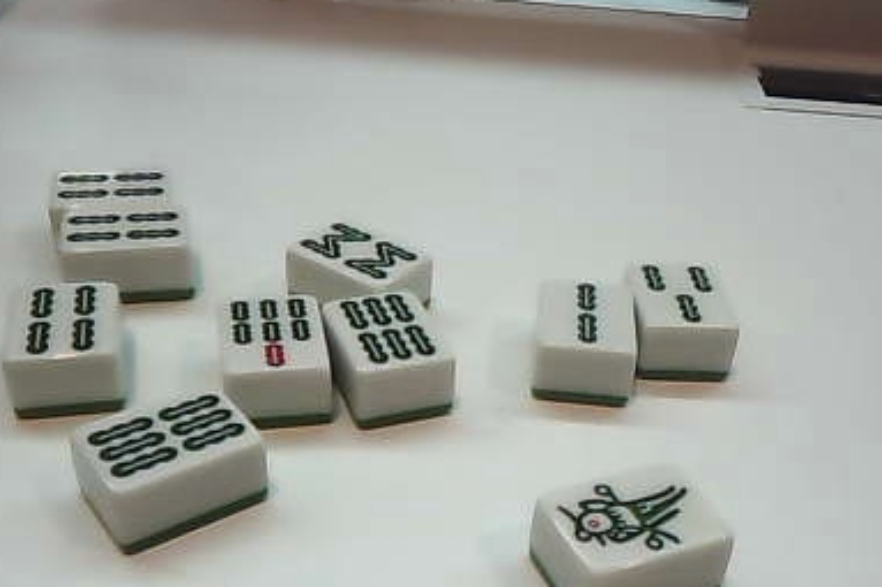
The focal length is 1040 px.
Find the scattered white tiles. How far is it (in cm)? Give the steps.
Location: (171, 468)
Edge pixels: (85, 500), (253, 431)
Apparent size = √((253 − 85)² + (500 − 431)²) = 182 px
Real size ≈ 4.7 cm
Distance from the camera = focal length × real size / apparent size = 1040 × 4.7 / 182 = 26.9 cm
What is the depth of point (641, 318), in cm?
35.1
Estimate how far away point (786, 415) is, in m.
0.346
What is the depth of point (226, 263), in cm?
40.3
